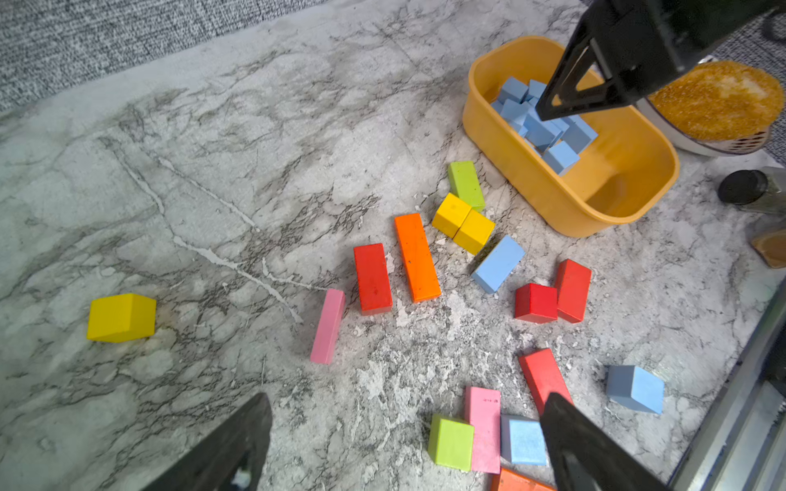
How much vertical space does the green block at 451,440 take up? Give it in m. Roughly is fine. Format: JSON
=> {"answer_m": 0.03}
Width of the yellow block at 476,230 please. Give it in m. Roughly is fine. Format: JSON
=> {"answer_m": 0.03}
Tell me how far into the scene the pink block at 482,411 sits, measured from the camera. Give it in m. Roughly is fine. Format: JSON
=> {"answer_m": 0.24}
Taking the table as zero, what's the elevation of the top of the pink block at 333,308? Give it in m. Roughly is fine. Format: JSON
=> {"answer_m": 0.03}
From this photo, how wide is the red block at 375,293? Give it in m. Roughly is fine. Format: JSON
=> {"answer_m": 0.03}
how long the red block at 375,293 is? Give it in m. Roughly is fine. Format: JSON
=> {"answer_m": 0.06}
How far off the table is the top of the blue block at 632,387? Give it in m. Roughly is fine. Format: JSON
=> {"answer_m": 0.03}
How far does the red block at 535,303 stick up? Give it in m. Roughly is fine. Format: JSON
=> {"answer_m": 0.03}
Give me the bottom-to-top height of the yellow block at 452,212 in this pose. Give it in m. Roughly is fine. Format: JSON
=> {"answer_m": 0.03}
